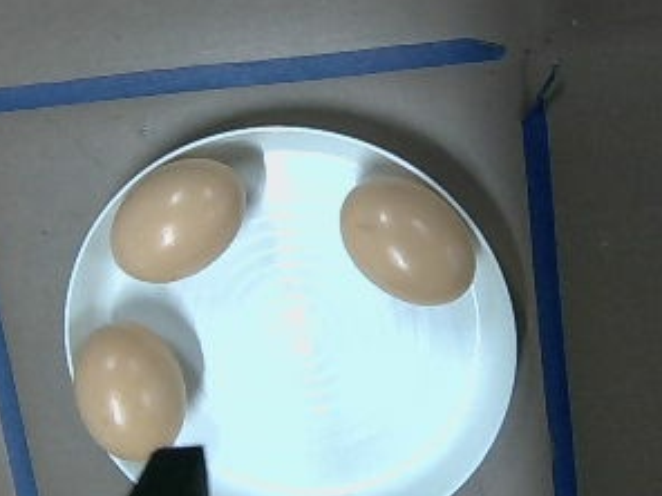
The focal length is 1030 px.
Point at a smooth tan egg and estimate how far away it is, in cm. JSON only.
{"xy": [130, 394], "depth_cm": 40.3}
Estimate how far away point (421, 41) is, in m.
0.40
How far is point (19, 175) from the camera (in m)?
0.42
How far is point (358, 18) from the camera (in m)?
0.40
